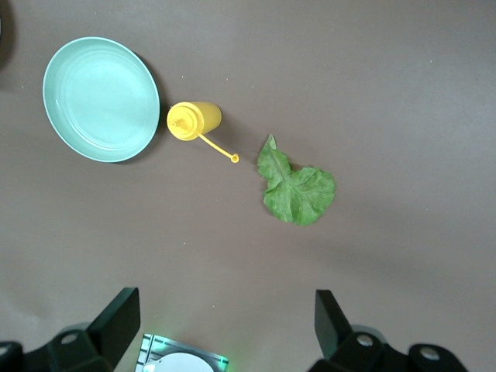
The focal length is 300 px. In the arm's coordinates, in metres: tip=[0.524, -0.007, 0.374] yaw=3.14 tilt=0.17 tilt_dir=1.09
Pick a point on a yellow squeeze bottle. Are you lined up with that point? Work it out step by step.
Yellow squeeze bottle: pixel (190, 119)
Where the gripper would land: (258, 164)
Error right in the image ≈ -0.076 m
Error up in the image ≈ 0.084 m
Image right, in the arm's axes = (cos(yaw), sin(yaw)) = (cos(3.14), sin(3.14)) = (-1.000, 0.002)
Image up, in the arm's axes = (-sin(yaw), cos(yaw)) = (-0.002, -1.000)
Move = error right × image right + error up × image up = -0.076 × (-1.000, 0.002) + 0.084 × (-0.002, -1.000) = (0.076, -0.084) m
Goal = tip + move = (0.524, -0.007) + (0.076, -0.084) = (0.600, -0.091) m
Distance to move = √(0.076² + (-0.084)²) = 0.113 m
Lined up (within 0.02 m)? 0.113 ≥ 0.02, so no
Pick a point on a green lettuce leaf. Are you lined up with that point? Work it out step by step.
Green lettuce leaf: pixel (298, 197)
Where the gripper would land: (258, 164)
Error right in the image ≈ 0.070 m
Error up in the image ≈ -0.057 m
Image right, in the arm's axes = (cos(yaw), sin(yaw)) = (cos(3.14), sin(3.14)) = (-1.000, 0.002)
Image up, in the arm's axes = (-sin(yaw), cos(yaw)) = (-0.002, -1.000)
Move = error right × image right + error up × image up = 0.070 × (-1.000, 0.002) + (-0.057) × (-0.002, -1.000) = (-0.070, 0.057) m
Goal = tip + move = (0.524, -0.007) + (-0.070, 0.057) = (0.454, 0.050) m
Distance to move = √((-0.070)² + 0.057²) = 0.090 m
Lined up (within 0.02 m)? 0.090 ≥ 0.02, so no
